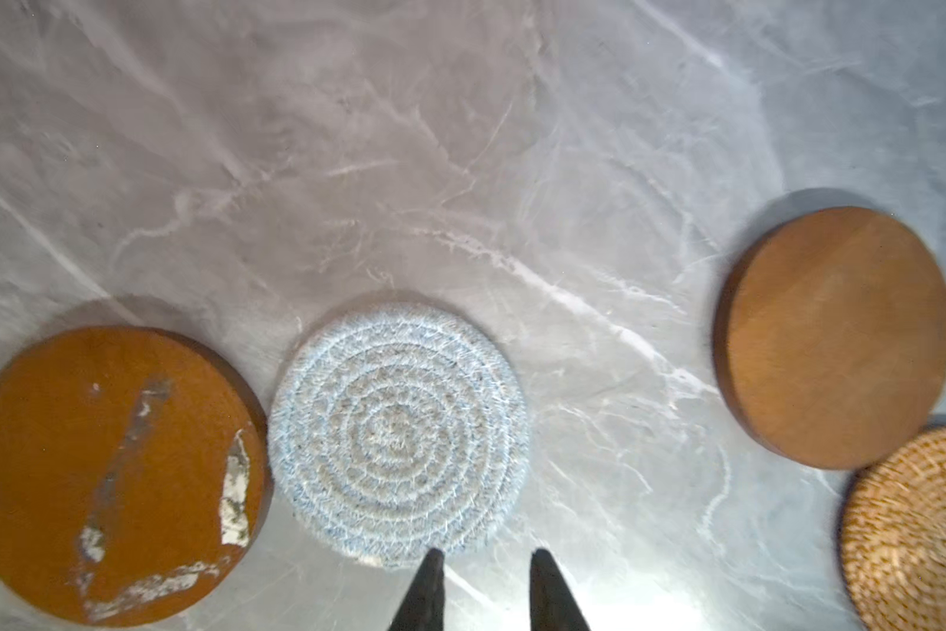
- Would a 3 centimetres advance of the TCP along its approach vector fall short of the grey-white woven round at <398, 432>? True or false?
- True.
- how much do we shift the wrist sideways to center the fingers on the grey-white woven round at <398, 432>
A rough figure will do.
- Left 4 centimetres.
